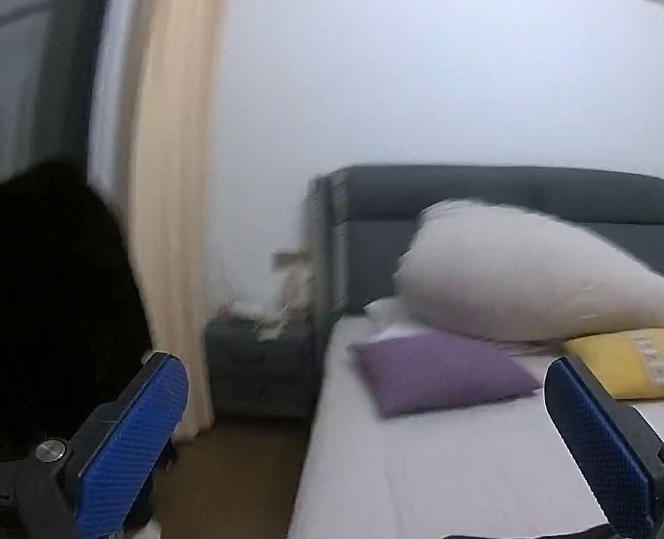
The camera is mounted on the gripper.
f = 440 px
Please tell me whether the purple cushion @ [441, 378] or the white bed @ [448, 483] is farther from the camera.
purple cushion
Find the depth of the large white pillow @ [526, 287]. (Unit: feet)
4.3
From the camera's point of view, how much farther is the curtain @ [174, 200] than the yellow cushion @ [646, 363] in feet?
3.0
